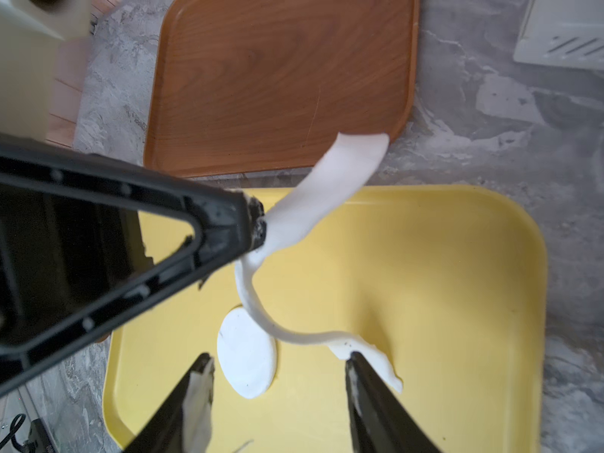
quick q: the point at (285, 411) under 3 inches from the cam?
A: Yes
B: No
B

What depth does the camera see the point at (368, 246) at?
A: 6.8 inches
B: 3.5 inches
A

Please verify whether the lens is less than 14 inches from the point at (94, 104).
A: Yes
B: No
B

